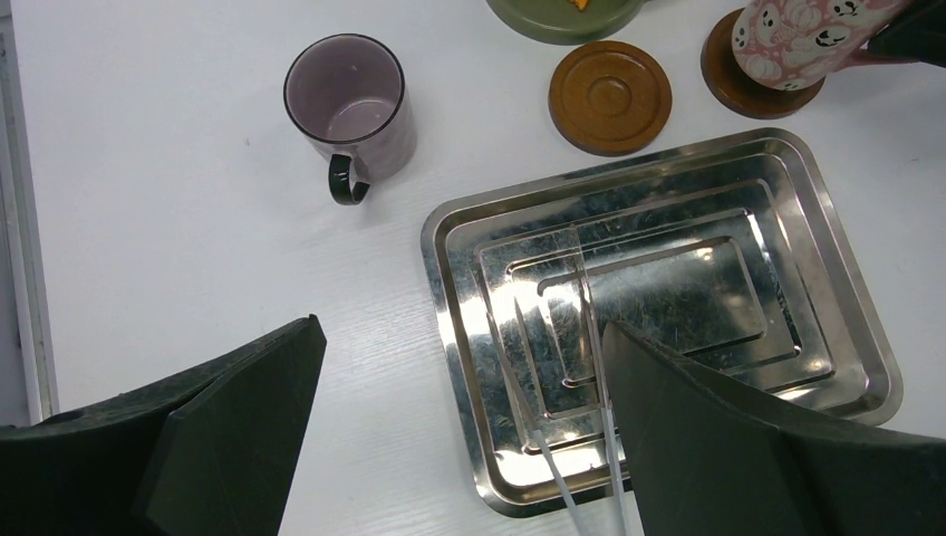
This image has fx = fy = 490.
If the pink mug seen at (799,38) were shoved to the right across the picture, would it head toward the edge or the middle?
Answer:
The edge
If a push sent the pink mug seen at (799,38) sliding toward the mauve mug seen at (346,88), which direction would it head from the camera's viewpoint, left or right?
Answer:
Left
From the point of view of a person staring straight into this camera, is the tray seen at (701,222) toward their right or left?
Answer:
Left
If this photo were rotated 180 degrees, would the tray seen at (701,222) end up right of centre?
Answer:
No
